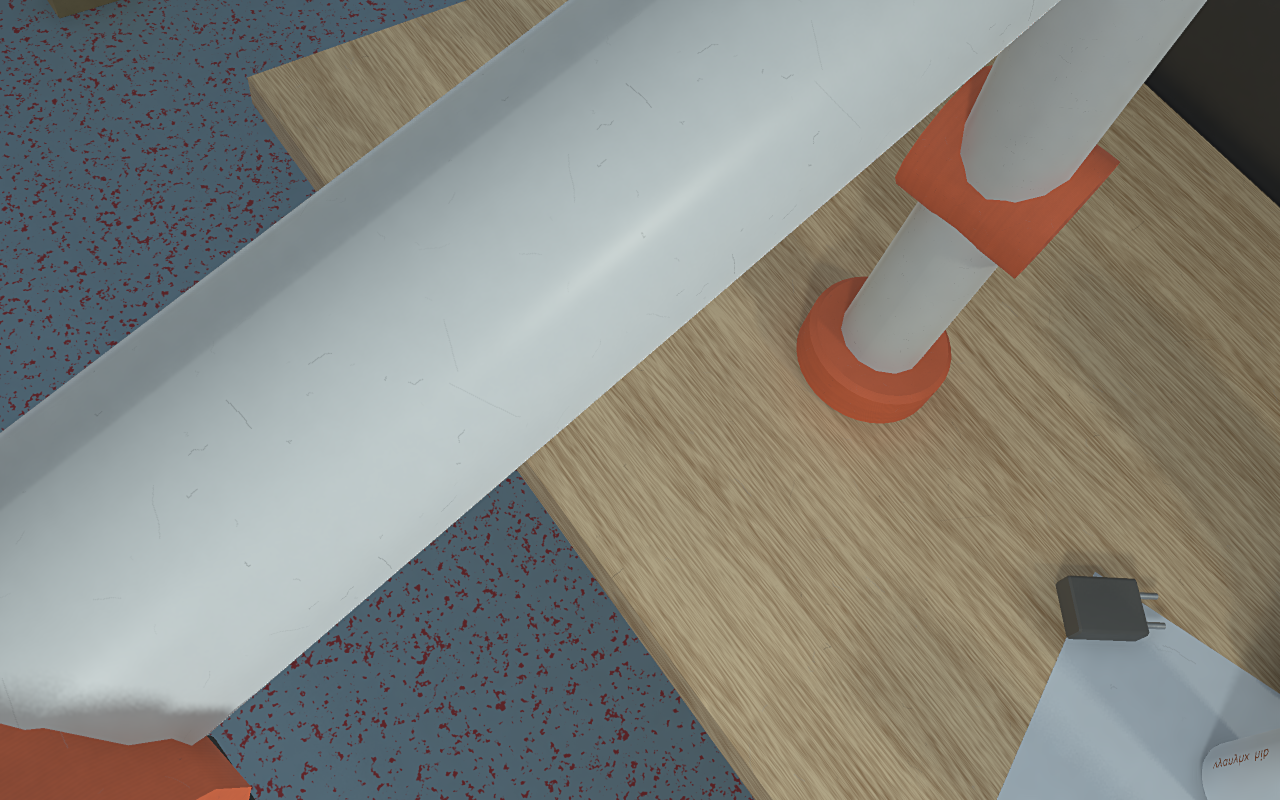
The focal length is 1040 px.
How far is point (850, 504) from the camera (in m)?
0.66
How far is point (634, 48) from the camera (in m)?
0.16
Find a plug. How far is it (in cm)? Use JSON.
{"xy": [1104, 608], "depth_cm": 63.3}
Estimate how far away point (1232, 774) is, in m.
0.58
